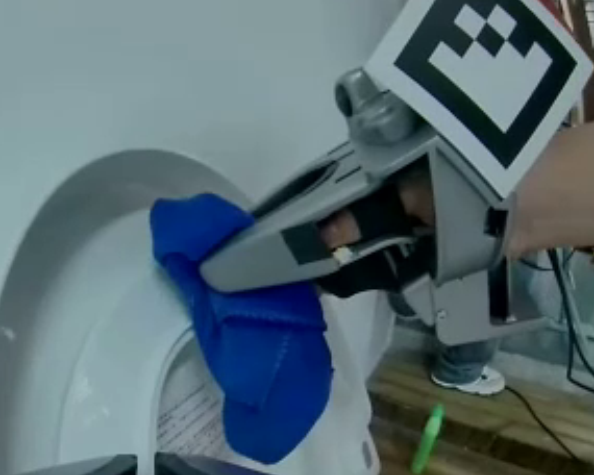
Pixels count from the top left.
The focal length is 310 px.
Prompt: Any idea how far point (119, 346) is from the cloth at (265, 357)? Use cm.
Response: As the crow flies, point (119, 346) to the cloth at (265, 357) is 8.5 cm.

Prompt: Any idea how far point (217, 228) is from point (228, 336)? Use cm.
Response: As the crow flies, point (217, 228) to point (228, 336) is 6.1 cm.

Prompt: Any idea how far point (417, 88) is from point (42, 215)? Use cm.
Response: As the crow flies, point (417, 88) to point (42, 215) is 16.8 cm.

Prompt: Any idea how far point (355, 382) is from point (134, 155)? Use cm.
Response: As the crow flies, point (355, 382) to point (134, 155) is 35.9 cm.

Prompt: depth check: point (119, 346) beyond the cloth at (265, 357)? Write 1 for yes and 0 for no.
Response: 0

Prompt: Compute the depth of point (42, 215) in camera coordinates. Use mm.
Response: Along the camera's viewing axis, point (42, 215) is 125 mm out.

